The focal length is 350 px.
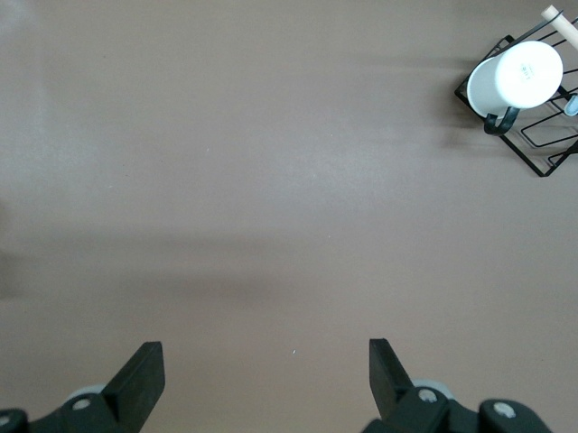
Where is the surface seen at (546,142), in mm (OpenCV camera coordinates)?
(455, -134, 617)

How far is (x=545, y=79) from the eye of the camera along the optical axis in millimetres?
465

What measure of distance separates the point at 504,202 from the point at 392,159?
0.219 meters

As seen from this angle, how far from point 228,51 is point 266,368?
57.5cm

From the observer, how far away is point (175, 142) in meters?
0.617

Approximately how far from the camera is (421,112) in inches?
24.18

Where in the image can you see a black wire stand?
(540, 135)

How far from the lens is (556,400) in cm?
65.3

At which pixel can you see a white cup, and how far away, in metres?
[515,75], 0.466 metres

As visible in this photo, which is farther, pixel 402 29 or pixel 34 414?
pixel 34 414

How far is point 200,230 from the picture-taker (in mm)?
628

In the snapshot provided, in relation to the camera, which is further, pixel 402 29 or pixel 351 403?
pixel 351 403

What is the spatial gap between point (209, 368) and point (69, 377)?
261 millimetres

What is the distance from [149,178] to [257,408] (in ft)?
1.542

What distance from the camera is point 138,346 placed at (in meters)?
0.642

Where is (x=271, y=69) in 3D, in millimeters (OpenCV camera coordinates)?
(-35, -259, 608)

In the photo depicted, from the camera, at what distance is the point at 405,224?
628 mm

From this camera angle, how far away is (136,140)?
2.021 feet
